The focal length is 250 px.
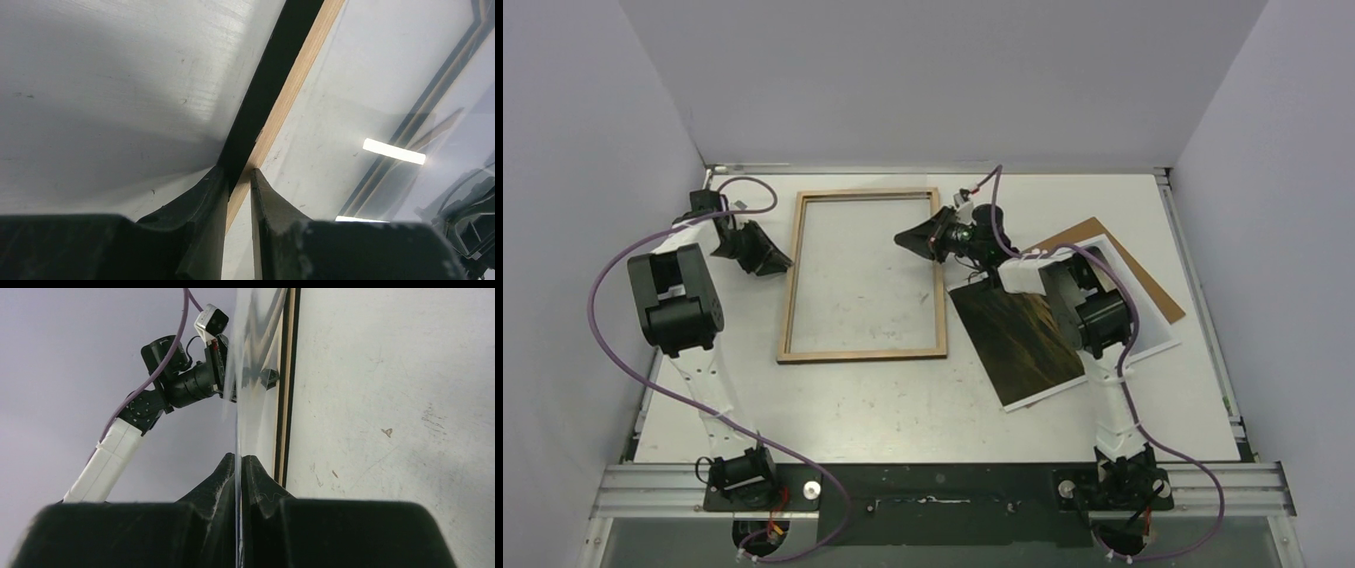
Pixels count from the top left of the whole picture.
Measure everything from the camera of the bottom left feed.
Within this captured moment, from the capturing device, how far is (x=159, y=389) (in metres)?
0.43

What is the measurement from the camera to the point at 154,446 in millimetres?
675

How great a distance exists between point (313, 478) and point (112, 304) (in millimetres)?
543

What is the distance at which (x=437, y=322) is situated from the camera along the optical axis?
0.14 metres

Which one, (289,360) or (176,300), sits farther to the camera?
(176,300)

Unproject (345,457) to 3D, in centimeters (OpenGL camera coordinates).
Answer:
(9.6, -2.9, -24.2)

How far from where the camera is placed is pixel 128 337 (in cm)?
56.8

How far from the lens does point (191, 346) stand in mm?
585

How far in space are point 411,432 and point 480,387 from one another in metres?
0.05

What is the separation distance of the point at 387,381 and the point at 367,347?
0.04 metres

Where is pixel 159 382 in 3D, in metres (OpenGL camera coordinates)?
(-0.145, 0.076, -0.428)

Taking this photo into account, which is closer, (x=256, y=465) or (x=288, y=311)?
(x=256, y=465)

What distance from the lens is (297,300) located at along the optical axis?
333 mm

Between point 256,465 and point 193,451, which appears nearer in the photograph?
point 256,465

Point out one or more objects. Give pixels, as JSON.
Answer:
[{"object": "clear pane", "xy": [251, 376]}]

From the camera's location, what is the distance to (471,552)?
128mm

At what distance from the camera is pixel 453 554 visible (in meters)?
0.14

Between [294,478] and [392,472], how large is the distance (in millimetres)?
216
